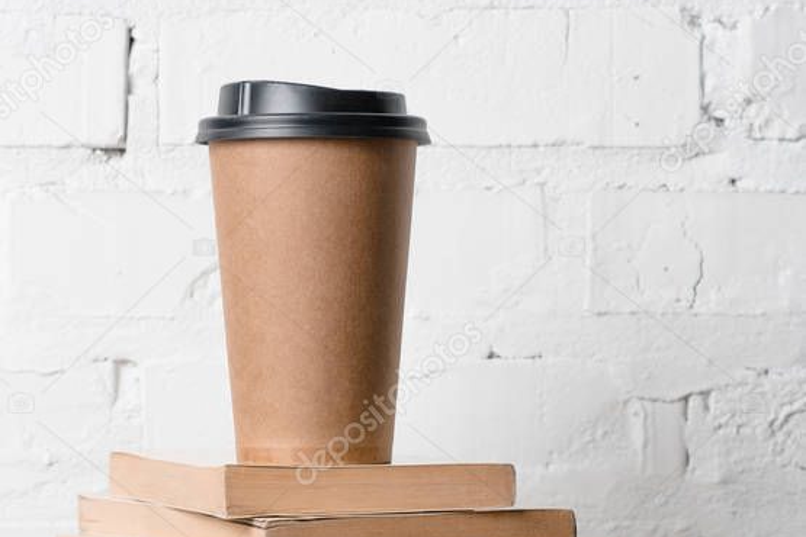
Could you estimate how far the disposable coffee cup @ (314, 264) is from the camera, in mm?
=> around 1014 mm
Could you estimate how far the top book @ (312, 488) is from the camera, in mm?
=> around 983 mm
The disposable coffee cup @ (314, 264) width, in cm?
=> around 7.3 cm
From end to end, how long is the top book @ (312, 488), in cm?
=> around 15.5 cm
